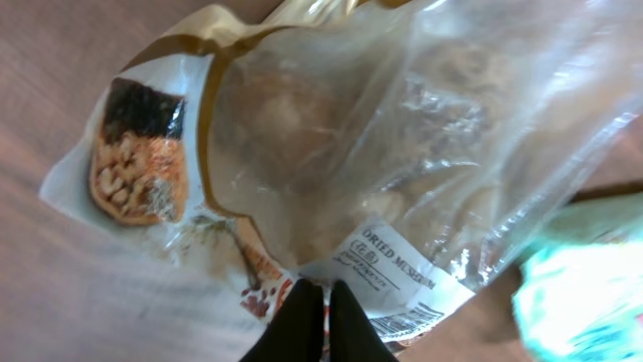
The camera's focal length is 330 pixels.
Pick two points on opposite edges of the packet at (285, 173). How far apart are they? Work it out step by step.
Real size ≈ 21.2 cm
Opposite edges: (49, 173), (588, 173)
Size in pixels = 588 − 49 = 539 px
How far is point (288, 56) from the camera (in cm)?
11.0
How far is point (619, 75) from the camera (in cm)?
11.3
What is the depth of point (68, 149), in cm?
12.6
